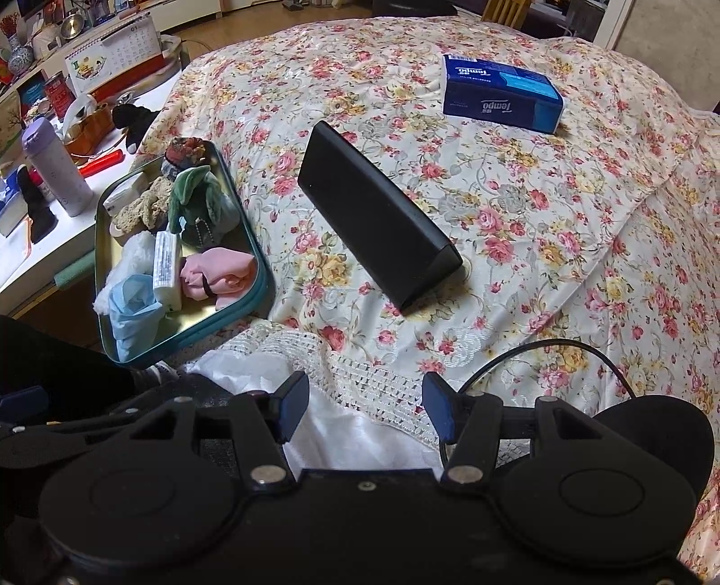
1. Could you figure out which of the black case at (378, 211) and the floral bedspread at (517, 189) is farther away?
floral bedspread
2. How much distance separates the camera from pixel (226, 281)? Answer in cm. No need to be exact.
30
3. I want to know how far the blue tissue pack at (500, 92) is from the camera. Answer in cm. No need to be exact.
32
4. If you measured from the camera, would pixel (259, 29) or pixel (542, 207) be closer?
pixel (542, 207)
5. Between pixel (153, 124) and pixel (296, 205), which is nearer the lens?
pixel (296, 205)
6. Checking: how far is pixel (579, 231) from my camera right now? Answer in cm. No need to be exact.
27
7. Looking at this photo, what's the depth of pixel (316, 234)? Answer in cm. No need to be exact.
29
